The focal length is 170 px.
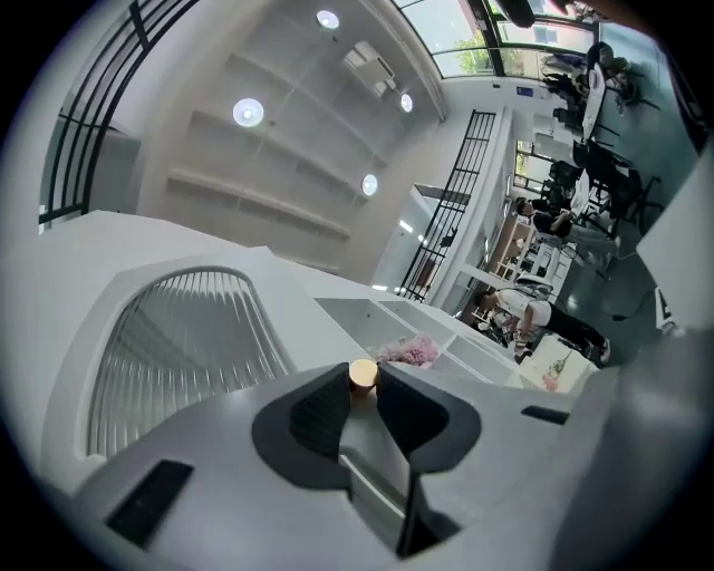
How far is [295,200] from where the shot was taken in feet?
13.653

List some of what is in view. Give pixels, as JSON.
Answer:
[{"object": "knob", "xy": [363, 375]}, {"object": "door", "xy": [180, 346]}]

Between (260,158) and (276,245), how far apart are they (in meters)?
2.309

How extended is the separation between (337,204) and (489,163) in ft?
14.658

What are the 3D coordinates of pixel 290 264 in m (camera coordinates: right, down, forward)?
(-0.657, -0.162, 1.511)

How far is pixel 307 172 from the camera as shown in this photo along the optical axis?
393.8 centimetres

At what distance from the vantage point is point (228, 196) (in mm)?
3050

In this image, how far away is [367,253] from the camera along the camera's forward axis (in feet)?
19.523

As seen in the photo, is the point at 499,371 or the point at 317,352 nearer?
the point at 317,352

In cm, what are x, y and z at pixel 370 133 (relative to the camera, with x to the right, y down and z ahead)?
(31.9, -458.4, 417.8)

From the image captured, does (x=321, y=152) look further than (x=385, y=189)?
No

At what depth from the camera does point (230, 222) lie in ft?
10.989

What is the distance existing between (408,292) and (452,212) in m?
2.843

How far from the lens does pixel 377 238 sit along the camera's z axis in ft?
18.810

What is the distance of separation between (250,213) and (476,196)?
5631 mm

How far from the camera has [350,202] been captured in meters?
5.267

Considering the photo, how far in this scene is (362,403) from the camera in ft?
0.326

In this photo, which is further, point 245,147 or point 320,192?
point 320,192
